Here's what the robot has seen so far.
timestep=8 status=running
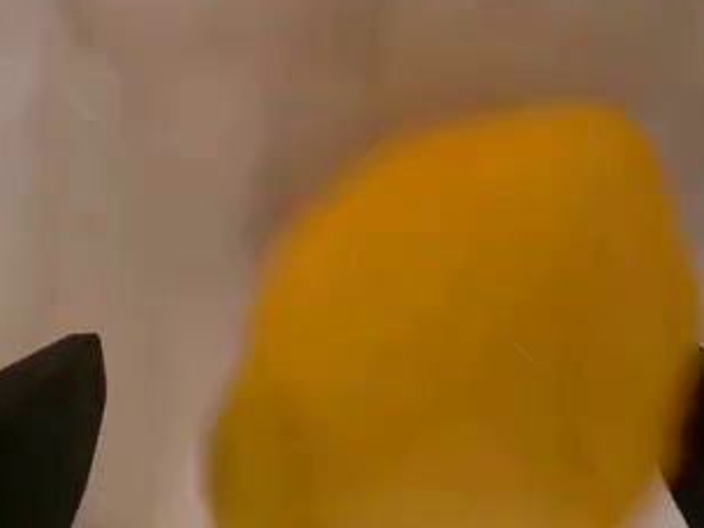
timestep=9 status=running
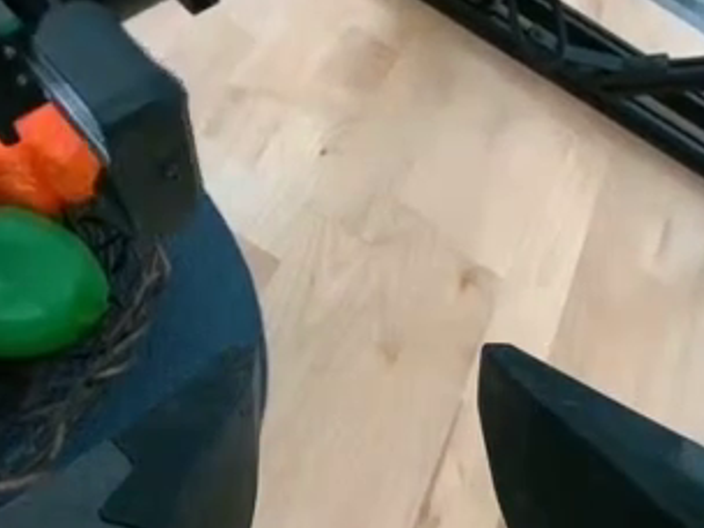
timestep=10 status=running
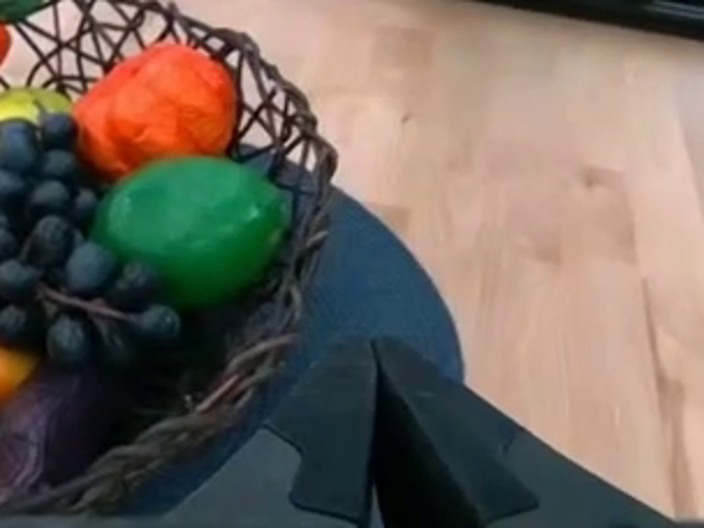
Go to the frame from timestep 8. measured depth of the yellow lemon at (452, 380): 0.081 meters.
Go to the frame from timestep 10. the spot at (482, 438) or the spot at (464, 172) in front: The spot at (482, 438).
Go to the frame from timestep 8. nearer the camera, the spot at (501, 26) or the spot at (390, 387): The spot at (390, 387).
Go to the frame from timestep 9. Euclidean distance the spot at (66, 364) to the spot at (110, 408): 0.056 meters.
